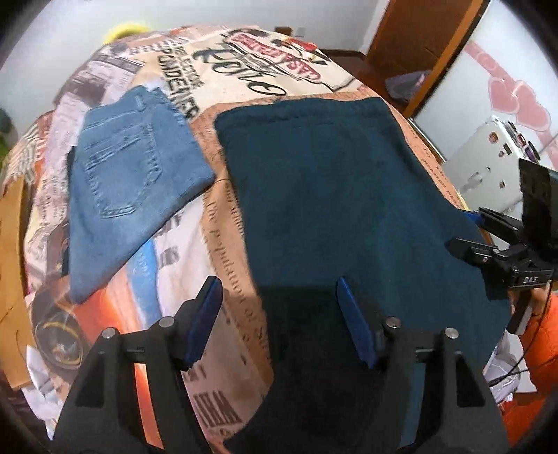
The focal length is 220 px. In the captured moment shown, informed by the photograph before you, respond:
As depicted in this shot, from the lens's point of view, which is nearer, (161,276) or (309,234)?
(309,234)

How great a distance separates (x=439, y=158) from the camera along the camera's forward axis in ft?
3.41

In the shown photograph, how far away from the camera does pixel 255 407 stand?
10.6cm

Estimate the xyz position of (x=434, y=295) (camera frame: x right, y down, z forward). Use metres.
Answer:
(0.106, 0.048, 0.113)

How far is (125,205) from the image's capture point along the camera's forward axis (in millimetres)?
202

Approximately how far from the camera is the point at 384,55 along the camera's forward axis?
54.19 inches

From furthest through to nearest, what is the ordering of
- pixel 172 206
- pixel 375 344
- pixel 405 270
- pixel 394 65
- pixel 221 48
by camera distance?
pixel 394 65, pixel 221 48, pixel 172 206, pixel 405 270, pixel 375 344

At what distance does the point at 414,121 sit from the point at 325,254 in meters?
1.49

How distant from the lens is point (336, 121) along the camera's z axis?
17.6 cm

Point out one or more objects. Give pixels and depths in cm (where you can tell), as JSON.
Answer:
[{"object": "wooden board", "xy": [10, 279]}, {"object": "newspaper-print bedspread", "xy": [230, 227], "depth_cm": 17.9}, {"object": "orange sleeve", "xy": [544, 349]}]

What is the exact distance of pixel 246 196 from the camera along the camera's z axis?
6.09 inches

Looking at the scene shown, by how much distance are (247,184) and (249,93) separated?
210mm

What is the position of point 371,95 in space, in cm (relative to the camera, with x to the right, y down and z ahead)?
(18.2, -25.8, 34.0)

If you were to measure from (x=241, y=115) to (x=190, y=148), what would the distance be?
9.1 centimetres

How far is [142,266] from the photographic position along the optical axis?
0.18 metres

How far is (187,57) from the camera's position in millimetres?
334

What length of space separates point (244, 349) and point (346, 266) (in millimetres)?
89

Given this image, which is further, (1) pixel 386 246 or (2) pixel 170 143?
(2) pixel 170 143
